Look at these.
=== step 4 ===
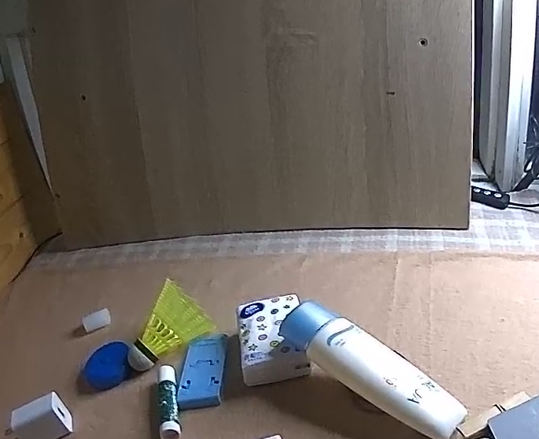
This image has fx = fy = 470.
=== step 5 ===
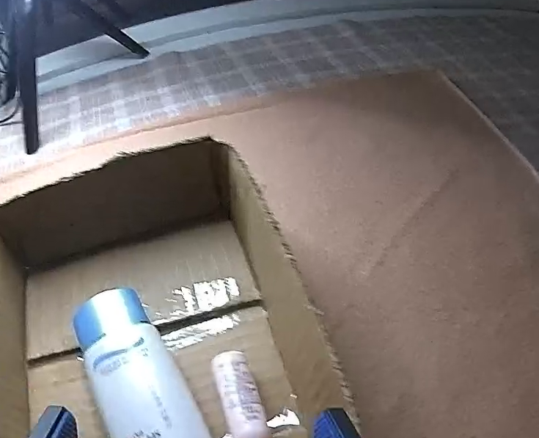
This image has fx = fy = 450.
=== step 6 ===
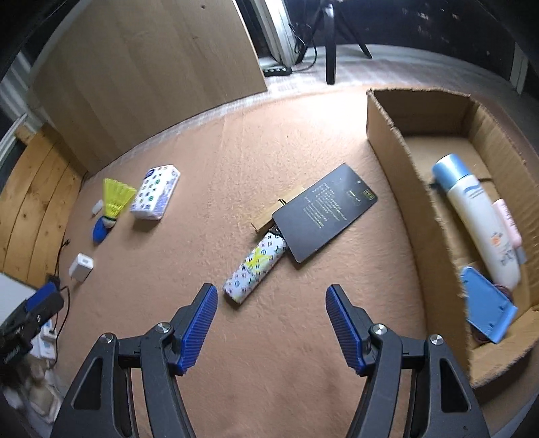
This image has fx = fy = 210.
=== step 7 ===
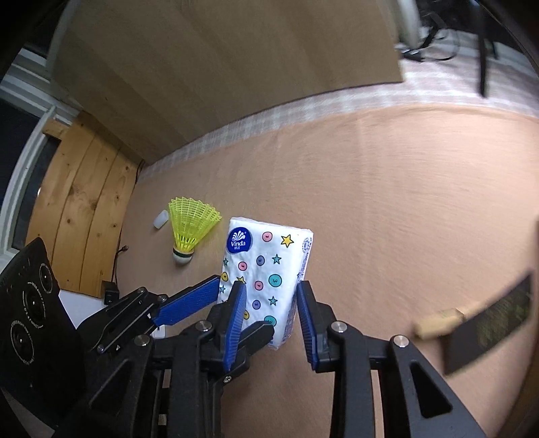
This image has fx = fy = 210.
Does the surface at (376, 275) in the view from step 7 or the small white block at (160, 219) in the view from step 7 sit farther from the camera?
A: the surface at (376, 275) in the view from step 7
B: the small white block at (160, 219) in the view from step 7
B: the small white block at (160, 219) in the view from step 7
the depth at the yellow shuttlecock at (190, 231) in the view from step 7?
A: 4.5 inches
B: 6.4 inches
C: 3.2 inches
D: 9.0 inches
D: 9.0 inches
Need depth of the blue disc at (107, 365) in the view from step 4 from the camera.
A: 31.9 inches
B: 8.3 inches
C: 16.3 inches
C: 16.3 inches
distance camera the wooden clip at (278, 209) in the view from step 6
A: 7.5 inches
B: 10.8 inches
A: 7.5 inches
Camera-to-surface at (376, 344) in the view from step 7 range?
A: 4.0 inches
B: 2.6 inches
B: 2.6 inches
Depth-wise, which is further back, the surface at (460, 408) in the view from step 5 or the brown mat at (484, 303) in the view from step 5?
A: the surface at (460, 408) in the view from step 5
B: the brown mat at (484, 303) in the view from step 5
B: the brown mat at (484, 303) in the view from step 5
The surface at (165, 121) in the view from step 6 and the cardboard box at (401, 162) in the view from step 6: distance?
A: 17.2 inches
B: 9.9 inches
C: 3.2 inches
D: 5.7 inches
A: 17.2 inches
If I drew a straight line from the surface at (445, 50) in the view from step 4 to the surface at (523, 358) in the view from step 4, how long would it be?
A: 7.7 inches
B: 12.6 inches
B: 12.6 inches
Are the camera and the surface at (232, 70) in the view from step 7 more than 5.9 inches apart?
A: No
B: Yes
B: Yes
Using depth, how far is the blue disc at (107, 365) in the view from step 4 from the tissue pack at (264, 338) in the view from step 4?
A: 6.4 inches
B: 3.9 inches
A: 6.4 inches
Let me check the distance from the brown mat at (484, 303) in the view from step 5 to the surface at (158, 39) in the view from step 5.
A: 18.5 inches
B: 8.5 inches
A: 18.5 inches
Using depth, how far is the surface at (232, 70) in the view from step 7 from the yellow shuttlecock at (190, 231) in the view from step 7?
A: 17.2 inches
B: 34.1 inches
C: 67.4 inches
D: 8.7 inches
D: 8.7 inches
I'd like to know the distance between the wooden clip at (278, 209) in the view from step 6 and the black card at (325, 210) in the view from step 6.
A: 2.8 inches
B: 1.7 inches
B: 1.7 inches
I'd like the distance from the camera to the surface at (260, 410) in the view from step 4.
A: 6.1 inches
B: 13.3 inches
B: 13.3 inches
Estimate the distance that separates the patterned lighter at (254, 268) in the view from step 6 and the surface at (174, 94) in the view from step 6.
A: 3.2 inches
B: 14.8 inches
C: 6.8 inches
B: 14.8 inches
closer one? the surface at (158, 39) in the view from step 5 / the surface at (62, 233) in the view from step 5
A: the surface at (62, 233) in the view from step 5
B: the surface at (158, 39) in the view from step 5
A: the surface at (62, 233) in the view from step 5
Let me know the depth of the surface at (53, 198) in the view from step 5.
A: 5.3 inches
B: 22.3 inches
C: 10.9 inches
C: 10.9 inches
